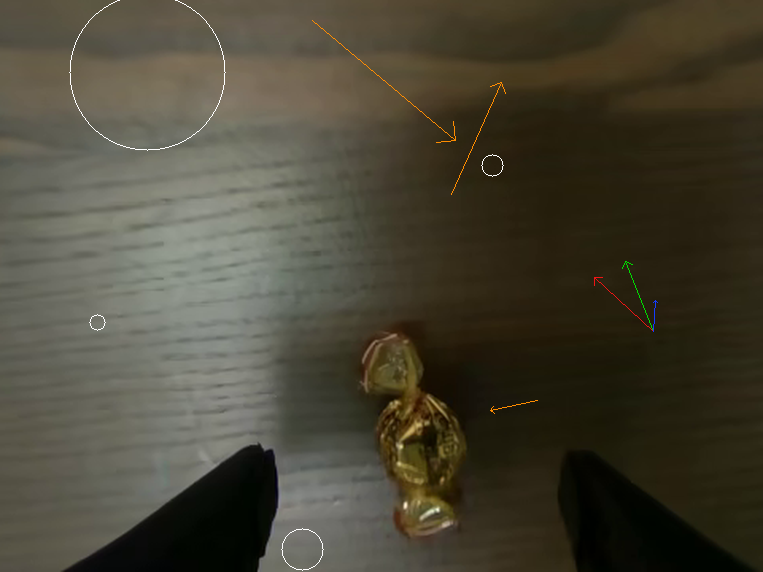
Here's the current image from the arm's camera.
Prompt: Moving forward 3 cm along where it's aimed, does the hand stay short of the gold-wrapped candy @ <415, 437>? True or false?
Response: False.

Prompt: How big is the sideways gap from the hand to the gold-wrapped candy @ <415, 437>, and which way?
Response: Something like 0.3 cm left.

